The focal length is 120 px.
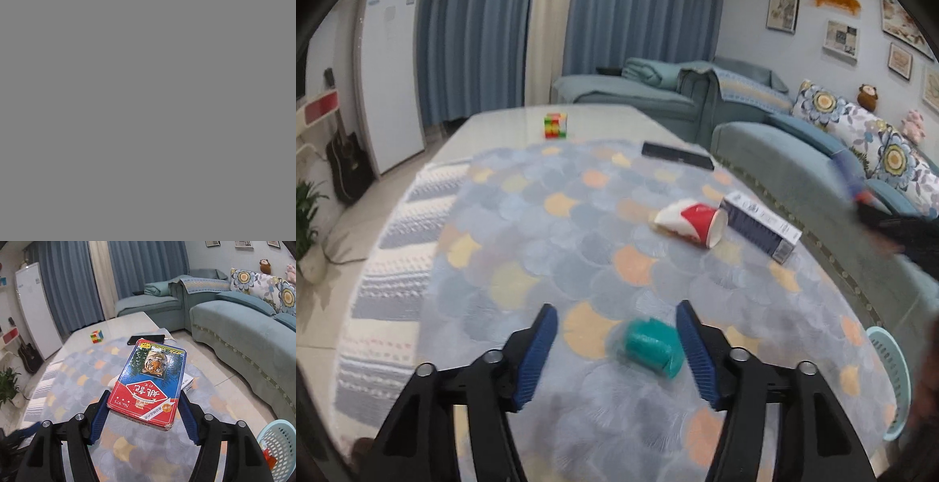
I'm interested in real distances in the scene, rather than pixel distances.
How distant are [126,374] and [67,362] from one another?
573mm

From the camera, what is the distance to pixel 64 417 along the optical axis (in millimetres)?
271

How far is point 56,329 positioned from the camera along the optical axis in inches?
62.46

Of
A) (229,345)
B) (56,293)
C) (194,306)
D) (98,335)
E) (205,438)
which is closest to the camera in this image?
(205,438)

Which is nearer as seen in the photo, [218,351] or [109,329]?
[109,329]

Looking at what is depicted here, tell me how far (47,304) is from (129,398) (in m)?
2.226

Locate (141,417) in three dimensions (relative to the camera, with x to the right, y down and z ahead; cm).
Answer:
(-0.5, 4.5, 9.1)

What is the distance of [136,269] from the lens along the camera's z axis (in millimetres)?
1739

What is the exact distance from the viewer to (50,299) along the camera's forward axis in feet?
4.814

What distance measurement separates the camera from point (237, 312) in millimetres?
671

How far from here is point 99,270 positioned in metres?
1.553

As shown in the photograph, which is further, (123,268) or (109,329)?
(123,268)

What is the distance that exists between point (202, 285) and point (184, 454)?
1.333 m

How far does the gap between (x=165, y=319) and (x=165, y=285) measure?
0.483 meters

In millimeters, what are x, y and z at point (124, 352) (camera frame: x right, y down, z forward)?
(-97, -38, 499)

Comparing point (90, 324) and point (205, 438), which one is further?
point (90, 324)

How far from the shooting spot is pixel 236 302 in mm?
835

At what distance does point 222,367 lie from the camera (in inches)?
34.57

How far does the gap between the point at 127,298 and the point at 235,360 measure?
5.346 ft

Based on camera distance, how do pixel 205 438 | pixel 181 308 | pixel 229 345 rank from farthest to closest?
pixel 181 308, pixel 229 345, pixel 205 438

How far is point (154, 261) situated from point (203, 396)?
240.4cm

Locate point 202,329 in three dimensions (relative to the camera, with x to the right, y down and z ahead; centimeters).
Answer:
(50.9, -30.2, 103.4)

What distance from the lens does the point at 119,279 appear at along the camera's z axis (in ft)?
5.827
